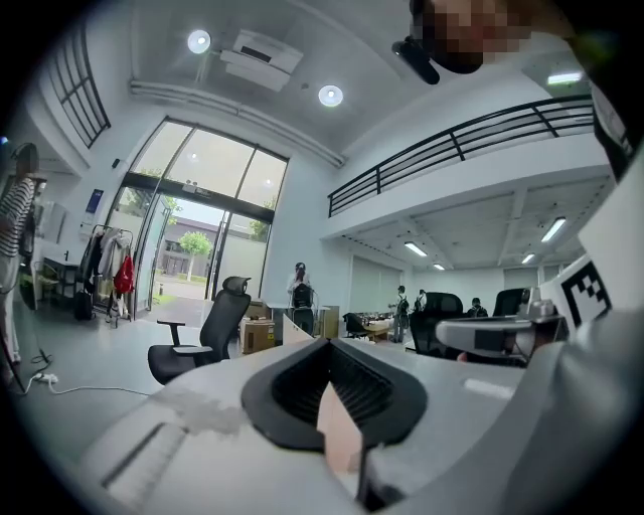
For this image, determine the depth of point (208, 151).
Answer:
Approximately 238.1 centimetres.
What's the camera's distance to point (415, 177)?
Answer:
Approximately 203.2 centimetres.
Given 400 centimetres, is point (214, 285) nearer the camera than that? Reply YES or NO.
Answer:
YES.
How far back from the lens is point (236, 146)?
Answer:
Approximately 275.9 centimetres.
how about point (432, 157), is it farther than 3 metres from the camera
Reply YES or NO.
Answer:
NO.
